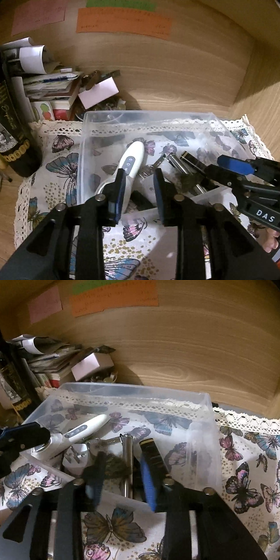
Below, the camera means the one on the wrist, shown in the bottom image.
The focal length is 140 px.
<question>Which is closer: pixel column 230, row 411, the white plug located at column 79, row 455?</question>
<answer>The white plug located at column 79, row 455</answer>
<question>Distance from camera: which is greater, pixel column 32, row 407 or the metal cylinder located at column 127, row 453?</question>
<answer>Pixel column 32, row 407</answer>
<question>The dark mottled clip located at column 117, row 467 is how far from the camera?</question>
<answer>About 17.0cm</answer>
<question>Please verify whether the lens is less than 40cm from pixel column 90, row 417.</question>
<answer>Yes</answer>
<question>Say how far the white plug located at column 79, row 455 is from the metal cylinder located at column 127, row 453.</question>
<answer>About 6.6cm</answer>
<question>Is distance camera to pixel column 172, row 504 smaller than 4cm?</question>
<answer>No</answer>
